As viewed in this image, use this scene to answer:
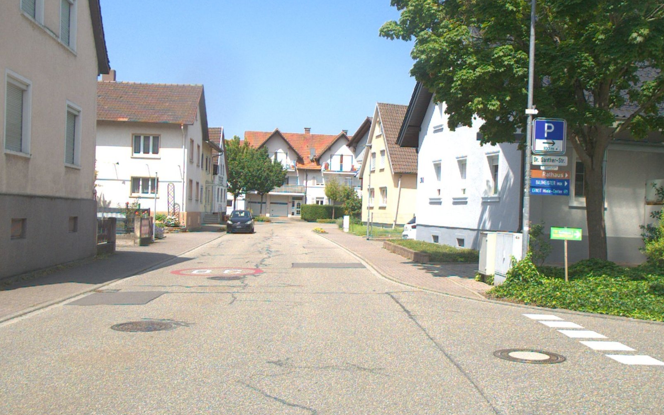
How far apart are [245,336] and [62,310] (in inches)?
156

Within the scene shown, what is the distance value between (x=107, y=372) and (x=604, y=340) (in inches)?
232

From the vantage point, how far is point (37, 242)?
14.4 metres

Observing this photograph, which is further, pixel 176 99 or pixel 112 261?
pixel 176 99

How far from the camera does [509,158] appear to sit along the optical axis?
21317 mm

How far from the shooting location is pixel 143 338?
8114 millimetres

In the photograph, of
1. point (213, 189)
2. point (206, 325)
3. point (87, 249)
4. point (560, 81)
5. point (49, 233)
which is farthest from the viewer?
point (213, 189)

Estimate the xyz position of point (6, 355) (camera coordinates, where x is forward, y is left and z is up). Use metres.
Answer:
(7.05, 3.47, -1.51)

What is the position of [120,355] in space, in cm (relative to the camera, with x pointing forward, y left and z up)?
(708, 226, -150)

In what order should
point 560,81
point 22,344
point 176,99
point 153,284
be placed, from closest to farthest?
point 22,344 → point 153,284 → point 560,81 → point 176,99

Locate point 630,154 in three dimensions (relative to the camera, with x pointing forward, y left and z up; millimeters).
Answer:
(21103, -9285, 1587)

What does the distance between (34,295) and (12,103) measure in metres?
4.02

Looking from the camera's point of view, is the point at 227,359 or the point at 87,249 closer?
the point at 227,359

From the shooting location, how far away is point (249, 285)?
14203 millimetres

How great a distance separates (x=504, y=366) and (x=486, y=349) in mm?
839

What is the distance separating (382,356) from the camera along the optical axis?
723cm

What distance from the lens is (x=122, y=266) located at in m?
17.6

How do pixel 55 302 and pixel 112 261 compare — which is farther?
pixel 112 261

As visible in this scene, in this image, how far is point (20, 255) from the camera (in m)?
13.4

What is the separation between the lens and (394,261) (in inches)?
805

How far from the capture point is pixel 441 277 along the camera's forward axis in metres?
15.9

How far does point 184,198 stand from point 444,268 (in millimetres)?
25699

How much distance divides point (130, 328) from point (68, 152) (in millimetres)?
9725
